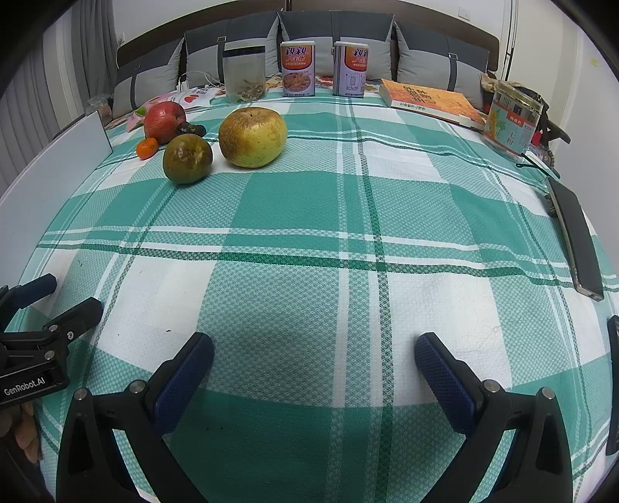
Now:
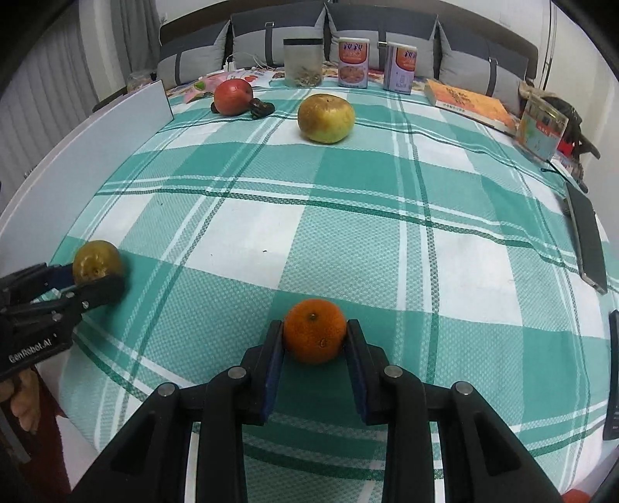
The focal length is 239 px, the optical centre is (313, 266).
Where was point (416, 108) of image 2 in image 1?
[369, 111]
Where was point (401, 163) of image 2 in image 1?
[345, 183]
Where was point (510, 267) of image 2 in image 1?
[496, 307]
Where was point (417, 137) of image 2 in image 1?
[368, 146]
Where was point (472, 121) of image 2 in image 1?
[434, 119]
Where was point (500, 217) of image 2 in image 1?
[478, 238]
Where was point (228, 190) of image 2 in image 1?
[139, 244]
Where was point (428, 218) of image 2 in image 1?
[380, 258]
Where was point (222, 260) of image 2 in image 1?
[128, 342]
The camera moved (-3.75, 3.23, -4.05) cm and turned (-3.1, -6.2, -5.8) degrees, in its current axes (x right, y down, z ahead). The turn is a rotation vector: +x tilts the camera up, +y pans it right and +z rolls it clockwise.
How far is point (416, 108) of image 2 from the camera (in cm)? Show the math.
Match in image 1: (369, 111)
Lens distortion: too large to triangulate
Estimated depth: about 32.9 cm
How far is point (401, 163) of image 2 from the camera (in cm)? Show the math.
Match in image 1: (345, 183)
Lens distortion: too large to triangulate
Estimated depth: about 21.8 cm
